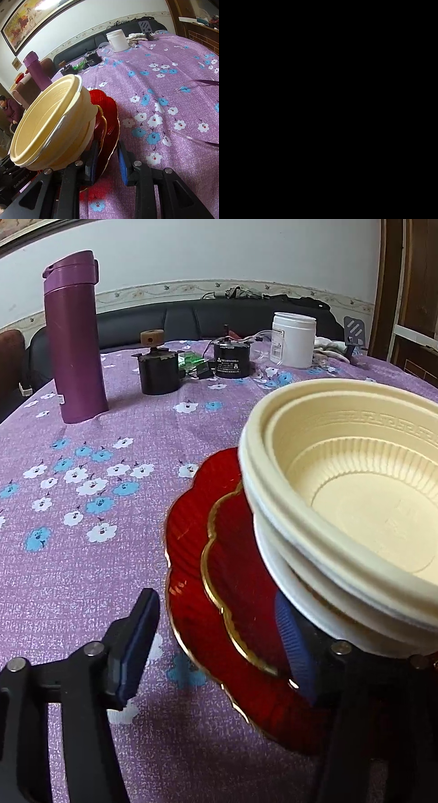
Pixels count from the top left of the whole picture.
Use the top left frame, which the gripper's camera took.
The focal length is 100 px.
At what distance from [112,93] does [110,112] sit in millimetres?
109

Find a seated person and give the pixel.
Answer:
[9,109]

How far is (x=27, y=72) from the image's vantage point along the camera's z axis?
1.18 meters

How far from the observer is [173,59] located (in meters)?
0.25

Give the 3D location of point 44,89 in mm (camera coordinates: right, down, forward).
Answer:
(-282, -94, 384)

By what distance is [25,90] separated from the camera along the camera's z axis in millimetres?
1073

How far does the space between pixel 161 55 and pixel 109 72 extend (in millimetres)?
190

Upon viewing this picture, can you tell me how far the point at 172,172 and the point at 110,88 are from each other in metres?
0.23

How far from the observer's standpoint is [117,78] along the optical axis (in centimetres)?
28.7

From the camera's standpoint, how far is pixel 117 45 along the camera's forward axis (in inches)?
16.66

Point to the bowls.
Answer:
(48, 121)

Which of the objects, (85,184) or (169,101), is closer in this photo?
(85,184)

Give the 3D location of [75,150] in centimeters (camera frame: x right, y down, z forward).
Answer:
(-3.5, 4.1, 9.4)

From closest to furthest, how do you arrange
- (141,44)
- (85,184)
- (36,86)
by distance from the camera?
(85,184)
(141,44)
(36,86)

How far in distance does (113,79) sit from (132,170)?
0.827ft

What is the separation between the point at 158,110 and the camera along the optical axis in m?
0.15

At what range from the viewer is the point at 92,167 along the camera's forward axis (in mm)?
70

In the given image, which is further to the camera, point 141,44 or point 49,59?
point 49,59

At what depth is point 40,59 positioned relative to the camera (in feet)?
5.27
